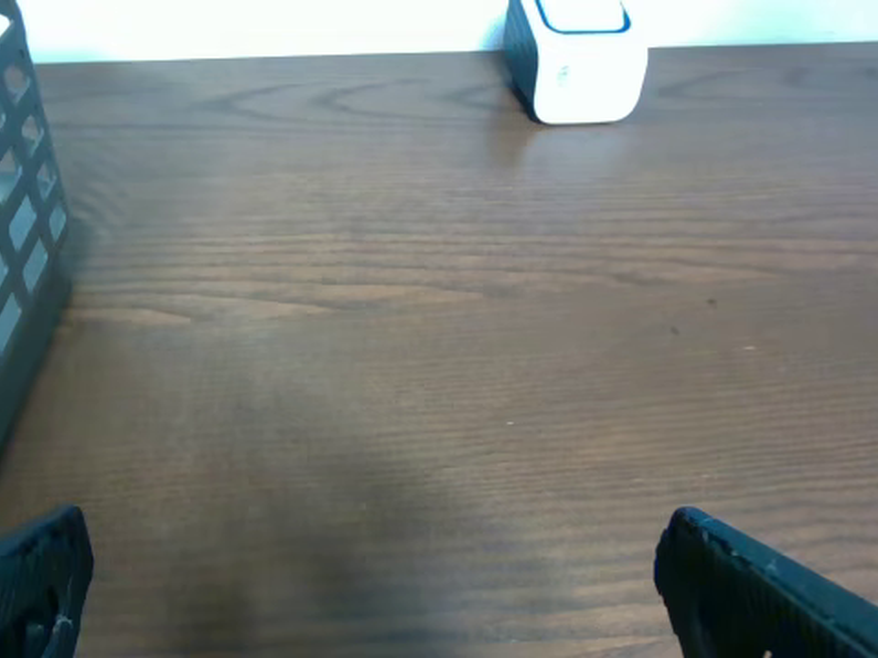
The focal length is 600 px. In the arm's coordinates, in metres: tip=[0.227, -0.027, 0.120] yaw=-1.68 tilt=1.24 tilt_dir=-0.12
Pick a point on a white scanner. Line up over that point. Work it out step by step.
White scanner: at (575, 46)
Going straight down, the gripper lands: below the image
Error right in the image: about 0.152 m
Error up in the image: about 0.405 m
Image right, in the arm's axes = (cos(yaw), sin(yaw)) = (cos(-1.68), sin(-1.68)) = (-0.109, -0.994)
Image up, in the arm's axes = (-sin(yaw), cos(yaw)) = (0.994, -0.109)
Move = error right * image right + error up * image up = 0.152 * (-0.109, -0.994) + 0.405 * (0.994, -0.109) = (0.386, -0.195) m
Goal = tip + move = (0.227, -0.027) + (0.386, -0.195) = (0.613, -0.222) m
Distance to move = sqrt(0.386^2 + (-0.195)^2) = 0.432 m
Lined up before the move (within 0.02 m)? 0.432 >= 0.02, so no
